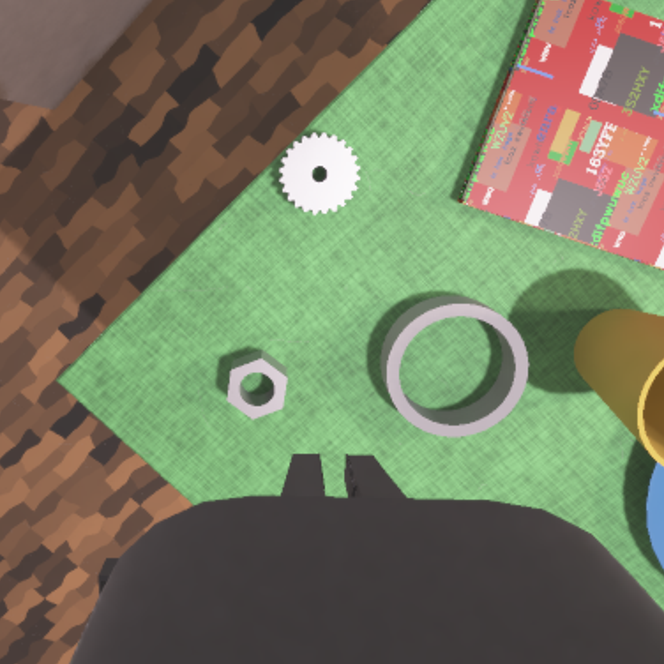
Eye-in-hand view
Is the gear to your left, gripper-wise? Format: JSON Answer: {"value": false}
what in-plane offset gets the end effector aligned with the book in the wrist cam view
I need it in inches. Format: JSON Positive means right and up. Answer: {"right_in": 8.4, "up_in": 4.0}
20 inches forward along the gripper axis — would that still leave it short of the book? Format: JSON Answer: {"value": false}
